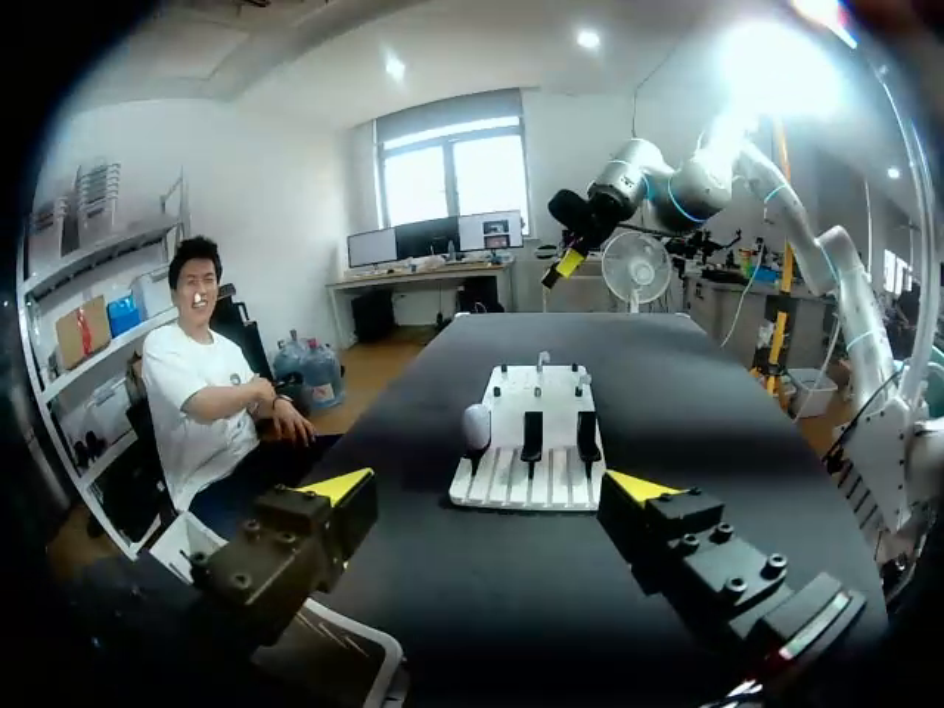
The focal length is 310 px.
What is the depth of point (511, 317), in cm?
85.0
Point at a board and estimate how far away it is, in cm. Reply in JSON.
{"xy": [509, 488], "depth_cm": 28.5}
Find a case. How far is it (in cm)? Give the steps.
Position in the image: (475, 428)
Endpoints: (476, 404), (476, 450)
Apparent size = 450 − 404 = 46 px
True size ≈ 4.8 cm
Distance = focal length × true size / apparent size = 310 × 4.8 / 46 = 32.3 cm
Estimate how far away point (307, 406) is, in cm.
188.4
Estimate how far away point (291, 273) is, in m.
2.226
